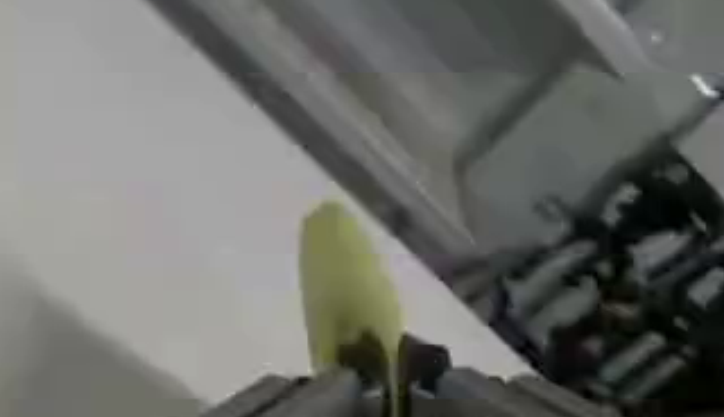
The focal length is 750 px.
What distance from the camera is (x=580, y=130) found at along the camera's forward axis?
113.8 centimetres

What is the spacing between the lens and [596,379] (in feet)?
4.610

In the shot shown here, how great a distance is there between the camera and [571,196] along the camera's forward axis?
1.029 meters

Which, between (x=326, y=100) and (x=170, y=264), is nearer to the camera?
(x=170, y=264)

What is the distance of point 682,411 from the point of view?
5.275 ft

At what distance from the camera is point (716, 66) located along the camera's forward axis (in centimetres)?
98.2

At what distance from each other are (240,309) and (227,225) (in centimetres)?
6.7

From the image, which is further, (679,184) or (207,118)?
(679,184)

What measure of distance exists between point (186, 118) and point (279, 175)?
3.65 inches

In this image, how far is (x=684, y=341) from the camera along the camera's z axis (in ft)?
4.574

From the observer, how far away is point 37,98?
0.372 m

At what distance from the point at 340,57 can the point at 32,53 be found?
91.7 centimetres

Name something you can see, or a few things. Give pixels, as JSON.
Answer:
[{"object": "shirt", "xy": [345, 291]}]

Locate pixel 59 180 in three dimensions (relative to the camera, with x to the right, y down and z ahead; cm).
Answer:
(-14.0, -1.3, 34.1)

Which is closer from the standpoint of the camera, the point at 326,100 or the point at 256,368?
the point at 256,368

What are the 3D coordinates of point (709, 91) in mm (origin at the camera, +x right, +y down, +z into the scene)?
(443, -149, 954)

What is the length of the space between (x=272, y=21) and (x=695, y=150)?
107.5cm

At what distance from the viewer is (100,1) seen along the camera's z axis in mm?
514
